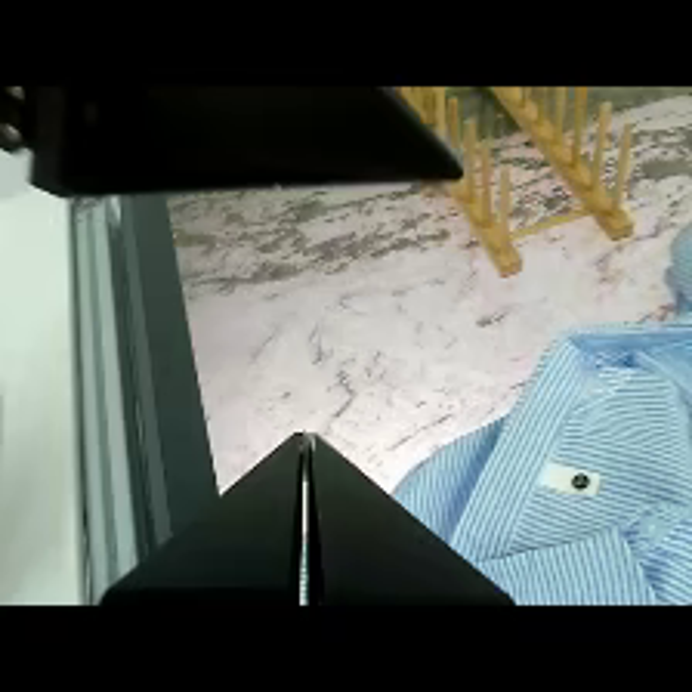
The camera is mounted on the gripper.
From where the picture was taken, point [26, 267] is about 84.4 cm away.
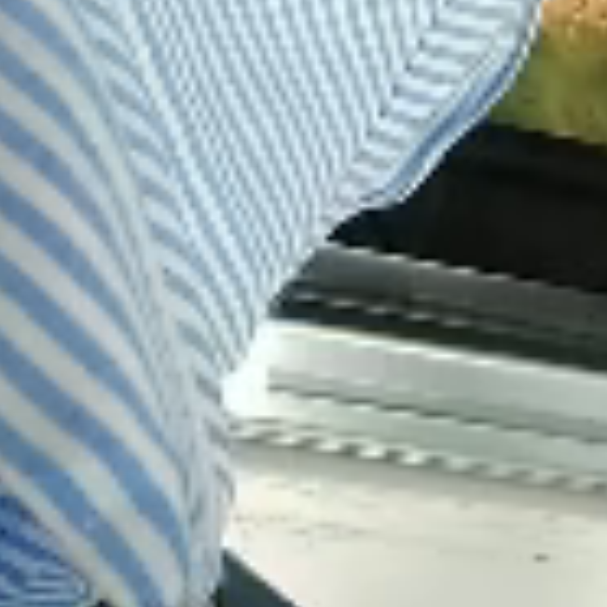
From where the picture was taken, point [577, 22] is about 37.4 cm away.
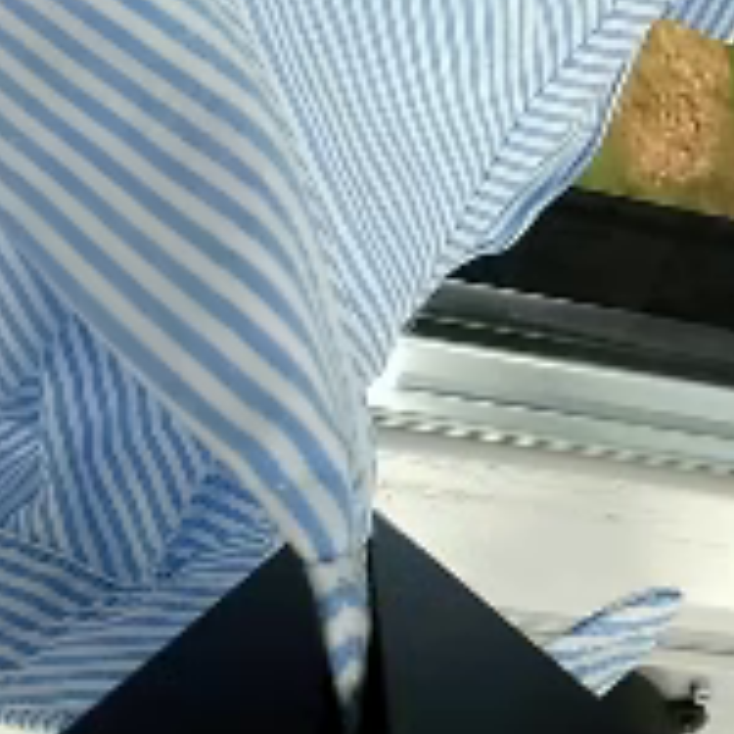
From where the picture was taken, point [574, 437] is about 42.9 cm away.
